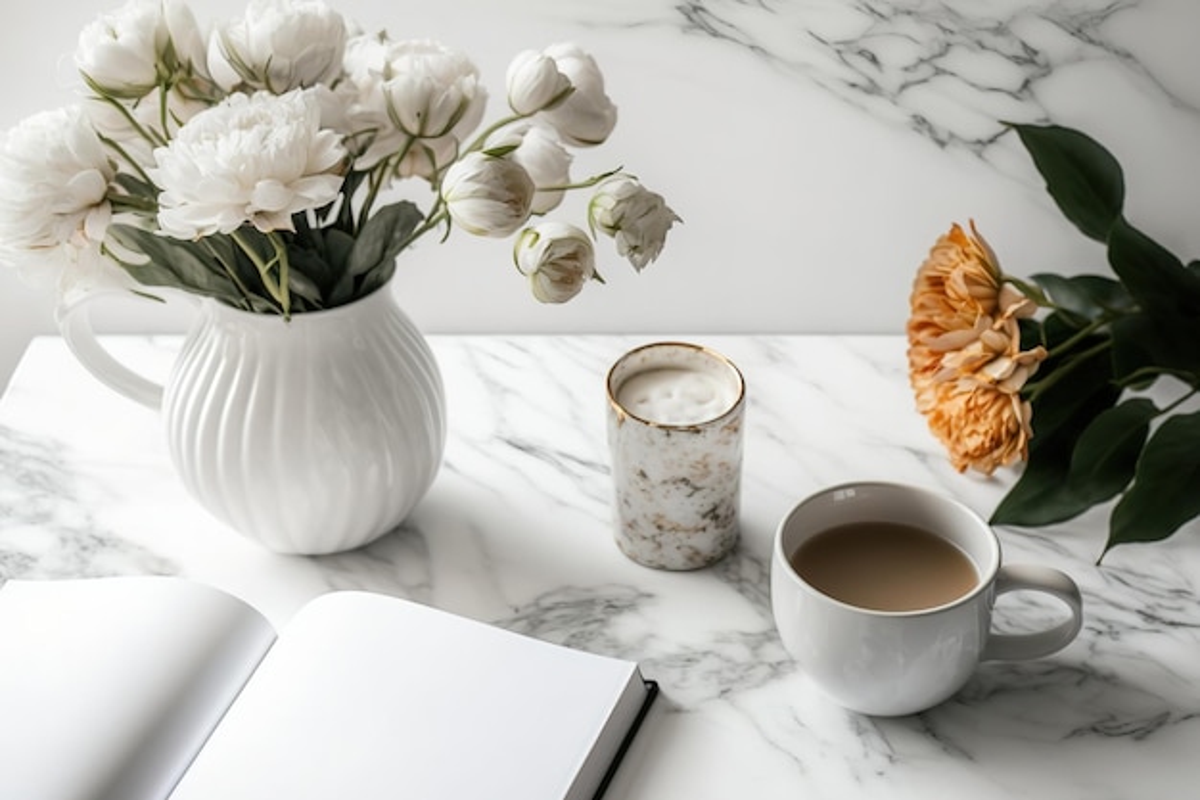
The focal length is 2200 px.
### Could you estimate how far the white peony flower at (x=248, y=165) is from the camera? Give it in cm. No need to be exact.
88

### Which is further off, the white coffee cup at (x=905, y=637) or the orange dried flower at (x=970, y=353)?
orange dried flower

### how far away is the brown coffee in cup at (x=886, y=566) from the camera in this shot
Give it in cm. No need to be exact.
96

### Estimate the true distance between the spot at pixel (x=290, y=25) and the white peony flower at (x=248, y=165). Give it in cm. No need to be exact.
8

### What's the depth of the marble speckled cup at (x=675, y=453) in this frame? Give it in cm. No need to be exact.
100

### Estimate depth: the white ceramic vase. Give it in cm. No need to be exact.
99

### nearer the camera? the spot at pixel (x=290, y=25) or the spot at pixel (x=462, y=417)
spot at pixel (x=290, y=25)

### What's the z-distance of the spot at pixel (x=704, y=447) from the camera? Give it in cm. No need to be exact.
100

